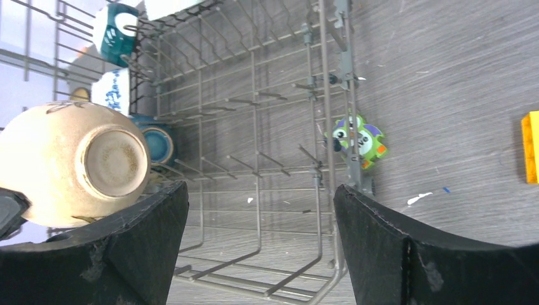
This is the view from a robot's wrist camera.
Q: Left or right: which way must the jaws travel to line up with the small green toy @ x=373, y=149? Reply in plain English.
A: To line up with the small green toy @ x=373, y=149, the gripper must shift right.
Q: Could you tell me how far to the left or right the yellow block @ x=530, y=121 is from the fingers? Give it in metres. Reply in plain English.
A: Centering the tool tip on the yellow block @ x=530, y=121 calls for a sideways translation of 0.250m right.
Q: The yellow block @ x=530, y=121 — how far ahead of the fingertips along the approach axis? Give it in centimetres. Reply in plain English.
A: In the gripper's forward direction, the gap from the tips to the yellow block @ x=530, y=121 measures 10.5cm.
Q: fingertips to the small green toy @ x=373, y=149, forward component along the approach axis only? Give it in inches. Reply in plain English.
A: Moving straight along its axis, the tool tip reaches the level of the small green toy @ x=373, y=149 after 5.1in.
